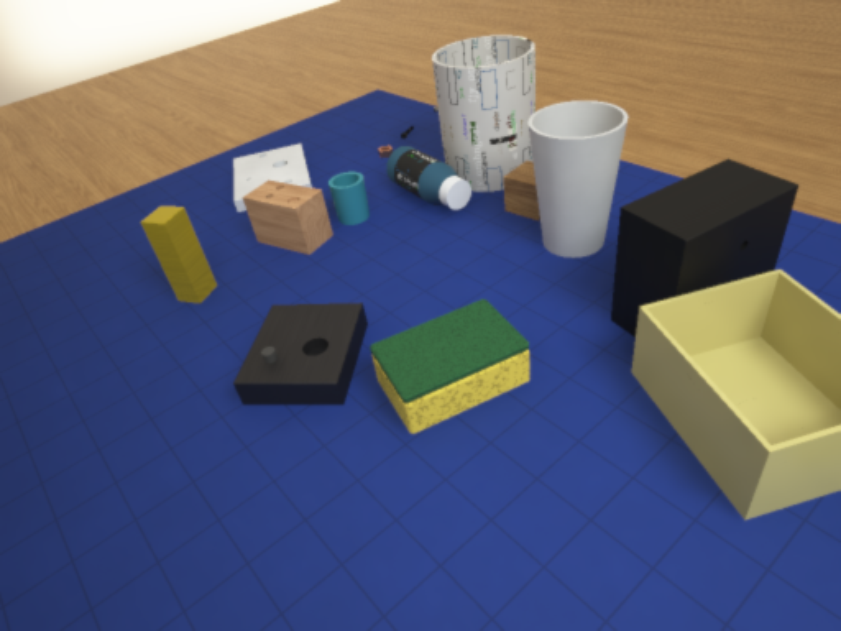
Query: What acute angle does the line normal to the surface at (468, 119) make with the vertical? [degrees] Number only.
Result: 89
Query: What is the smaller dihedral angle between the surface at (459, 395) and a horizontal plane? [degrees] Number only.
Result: 90
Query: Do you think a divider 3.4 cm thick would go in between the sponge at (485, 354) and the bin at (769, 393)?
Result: Yes.
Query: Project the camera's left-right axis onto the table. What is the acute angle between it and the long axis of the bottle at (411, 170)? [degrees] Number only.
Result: 55
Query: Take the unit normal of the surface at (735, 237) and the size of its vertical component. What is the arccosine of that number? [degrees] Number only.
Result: 89
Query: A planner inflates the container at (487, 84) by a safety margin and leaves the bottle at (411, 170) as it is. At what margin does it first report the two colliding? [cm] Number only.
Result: 1.1
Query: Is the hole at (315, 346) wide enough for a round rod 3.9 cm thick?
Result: No.
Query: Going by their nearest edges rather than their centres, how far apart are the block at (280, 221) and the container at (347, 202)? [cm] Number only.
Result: 1.9
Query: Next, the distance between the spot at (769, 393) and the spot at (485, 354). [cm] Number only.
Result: 17.8
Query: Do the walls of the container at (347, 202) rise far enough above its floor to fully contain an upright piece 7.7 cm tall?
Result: No.
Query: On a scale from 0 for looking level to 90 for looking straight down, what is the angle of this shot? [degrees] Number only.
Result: 39
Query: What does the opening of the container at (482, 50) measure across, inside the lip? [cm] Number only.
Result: 9.3
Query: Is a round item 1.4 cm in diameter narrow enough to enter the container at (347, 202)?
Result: Yes.
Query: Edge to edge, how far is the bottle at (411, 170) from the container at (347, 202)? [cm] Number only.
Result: 4.1
